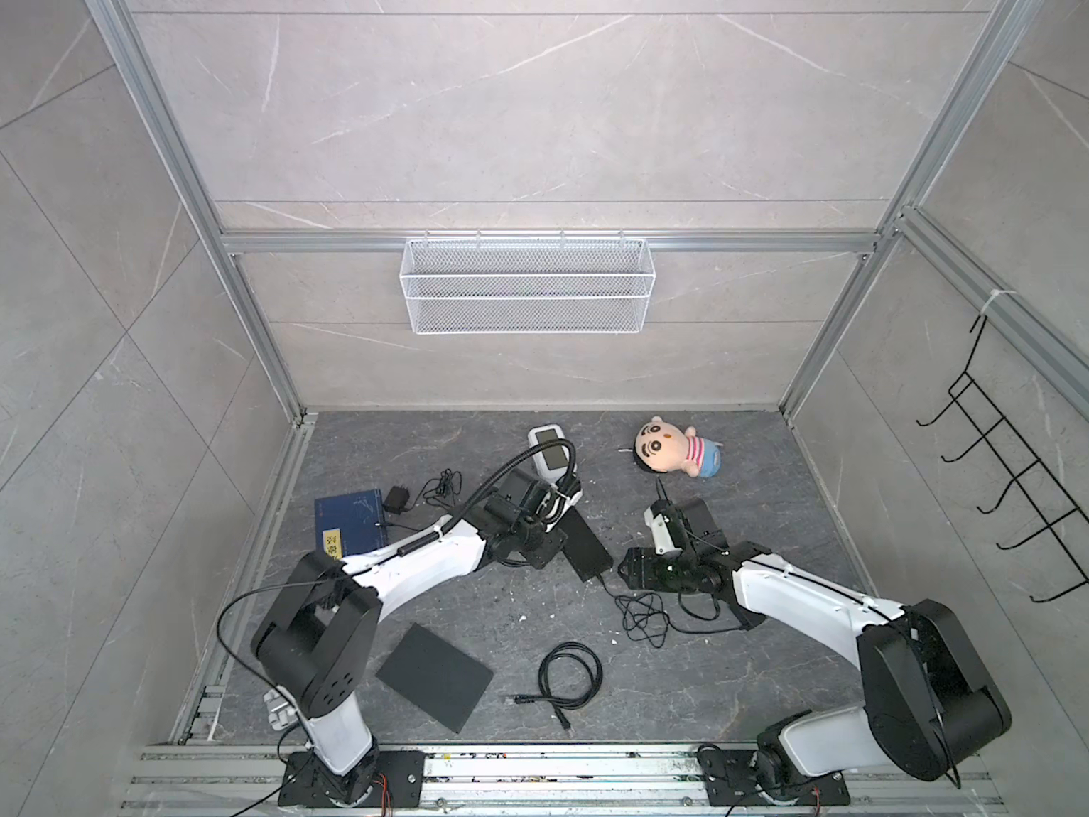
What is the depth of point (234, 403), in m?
1.01
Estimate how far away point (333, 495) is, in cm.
107.9
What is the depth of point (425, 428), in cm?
120.1
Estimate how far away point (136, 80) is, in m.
0.74
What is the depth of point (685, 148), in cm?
83.1
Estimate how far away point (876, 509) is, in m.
0.99
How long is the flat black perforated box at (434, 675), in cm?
16.0
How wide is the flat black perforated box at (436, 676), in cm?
10.4
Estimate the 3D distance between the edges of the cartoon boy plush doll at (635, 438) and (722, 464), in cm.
18.2
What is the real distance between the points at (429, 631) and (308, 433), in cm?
58.9
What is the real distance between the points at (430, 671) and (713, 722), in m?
0.45
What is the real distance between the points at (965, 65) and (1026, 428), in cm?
53.3
